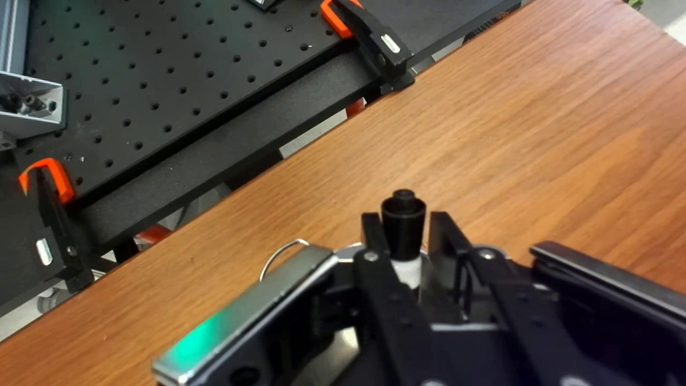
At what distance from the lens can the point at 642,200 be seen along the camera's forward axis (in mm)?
244

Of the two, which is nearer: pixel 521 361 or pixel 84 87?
pixel 521 361

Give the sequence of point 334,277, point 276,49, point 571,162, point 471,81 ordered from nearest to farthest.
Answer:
point 334,277 < point 571,162 < point 471,81 < point 276,49

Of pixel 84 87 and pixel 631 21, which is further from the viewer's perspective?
pixel 84 87

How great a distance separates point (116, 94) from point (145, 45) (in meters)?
0.050

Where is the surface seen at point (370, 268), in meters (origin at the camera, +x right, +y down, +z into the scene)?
(0.008, 0.021, 0.113)

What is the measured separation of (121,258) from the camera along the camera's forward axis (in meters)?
0.306

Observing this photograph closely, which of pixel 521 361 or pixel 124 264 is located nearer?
pixel 521 361

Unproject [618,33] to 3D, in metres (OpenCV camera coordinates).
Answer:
(0.199, -0.117, 0.285)

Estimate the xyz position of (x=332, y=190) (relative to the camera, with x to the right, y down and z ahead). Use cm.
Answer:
(-0.7, -0.3, 26.5)

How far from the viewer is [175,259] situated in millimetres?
257

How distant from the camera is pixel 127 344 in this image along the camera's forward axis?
24.2 cm

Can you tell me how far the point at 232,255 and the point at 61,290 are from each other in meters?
0.128

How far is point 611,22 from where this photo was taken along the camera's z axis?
11.36 inches

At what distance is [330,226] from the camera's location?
25.6cm

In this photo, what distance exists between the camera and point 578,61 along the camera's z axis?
28.0 cm

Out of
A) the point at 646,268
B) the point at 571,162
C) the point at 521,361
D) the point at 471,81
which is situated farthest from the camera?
the point at 471,81

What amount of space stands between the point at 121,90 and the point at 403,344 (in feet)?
1.089

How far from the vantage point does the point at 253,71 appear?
0.314 m

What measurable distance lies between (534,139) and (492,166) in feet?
0.115

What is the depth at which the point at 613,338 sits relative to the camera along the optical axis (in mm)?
108

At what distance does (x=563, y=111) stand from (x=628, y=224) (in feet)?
0.275

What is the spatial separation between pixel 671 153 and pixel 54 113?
0.447m
